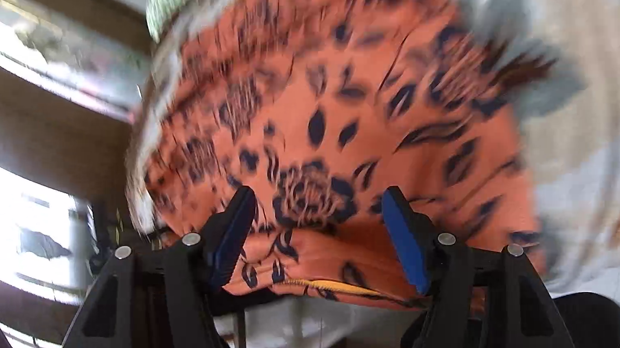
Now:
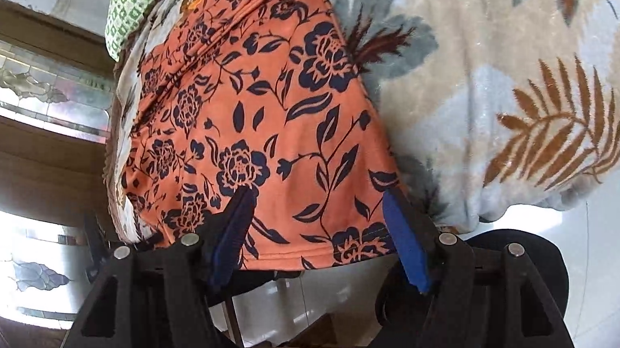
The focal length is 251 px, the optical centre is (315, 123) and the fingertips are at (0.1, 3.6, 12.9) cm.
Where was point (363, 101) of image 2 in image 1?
[516, 139]
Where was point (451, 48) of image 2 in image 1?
[600, 93]
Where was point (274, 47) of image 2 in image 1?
[375, 47]
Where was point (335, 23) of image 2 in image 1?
[465, 32]
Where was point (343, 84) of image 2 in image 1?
[487, 112]
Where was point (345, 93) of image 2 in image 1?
[489, 124]
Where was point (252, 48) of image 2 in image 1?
[339, 44]
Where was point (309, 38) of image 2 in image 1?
[434, 44]
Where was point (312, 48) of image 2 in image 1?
[438, 58]
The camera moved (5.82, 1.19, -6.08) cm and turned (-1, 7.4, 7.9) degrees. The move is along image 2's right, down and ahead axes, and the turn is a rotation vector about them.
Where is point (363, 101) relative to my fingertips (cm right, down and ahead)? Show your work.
In image 1: (516, 139)
Lens distortion: too large to triangulate
Depth by eye ≈ 18.4 cm
Right of the camera = (x − centre x) × depth ÷ focal length = (363 − 315) × 18.4 ÷ 251 = 3.5 cm
Down from the camera = (y − centre y) × depth ÷ focal length = (101 − 123) × 18.4 ÷ 251 = -1.6 cm
Offset = (right, down, depth) − fingertips = (3.5, -1.6, 18.4) − (0.1, 3.6, 12.9) = (3.4, -5.2, 5.5) cm
Is that point where the fingertips would close? no
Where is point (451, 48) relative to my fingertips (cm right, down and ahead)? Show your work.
In image 1: (600, 93)
Lens distortion: too large to triangulate
Depth by eye ≈ 15.6 cm
Right of the camera ≈ 9.8 cm
Down from the camera ≈ -5.4 cm
Offset = (right, down, depth) − fingertips = (9.8, -5.4, 15.6) − (0.1, 3.6, 12.9) = (9.7, -9.0, 2.7) cm
Is that point where the fingertips would close? no
